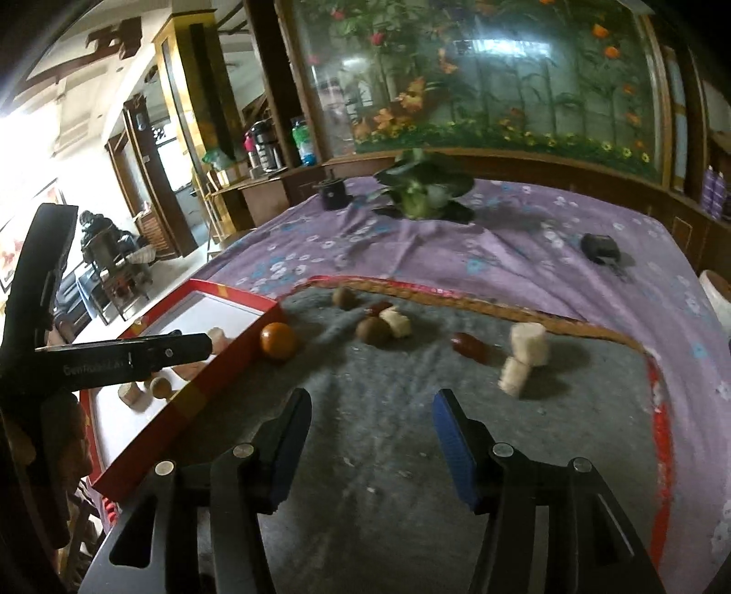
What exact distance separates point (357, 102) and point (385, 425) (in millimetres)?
1534

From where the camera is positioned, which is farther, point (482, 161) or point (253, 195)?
point (253, 195)

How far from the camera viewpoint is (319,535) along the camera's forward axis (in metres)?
0.130

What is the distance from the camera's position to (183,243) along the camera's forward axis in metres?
3.112

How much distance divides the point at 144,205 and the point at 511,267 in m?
4.694

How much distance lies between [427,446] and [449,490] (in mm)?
33

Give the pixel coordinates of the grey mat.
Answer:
[366,411]

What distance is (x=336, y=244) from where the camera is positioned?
16.61 inches

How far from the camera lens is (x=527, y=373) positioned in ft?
0.544

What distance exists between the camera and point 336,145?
1.333 meters

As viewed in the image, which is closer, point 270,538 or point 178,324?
point 270,538

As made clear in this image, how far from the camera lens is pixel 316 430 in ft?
0.612

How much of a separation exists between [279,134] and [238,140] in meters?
0.688

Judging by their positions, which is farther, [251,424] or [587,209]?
[587,209]

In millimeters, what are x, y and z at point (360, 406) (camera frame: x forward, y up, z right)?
(198, -59, -6)

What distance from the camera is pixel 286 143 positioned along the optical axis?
137.8 centimetres

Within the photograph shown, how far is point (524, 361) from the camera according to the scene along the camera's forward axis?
0.589 ft

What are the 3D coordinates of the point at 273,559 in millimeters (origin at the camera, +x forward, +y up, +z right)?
(119, -141, -57)
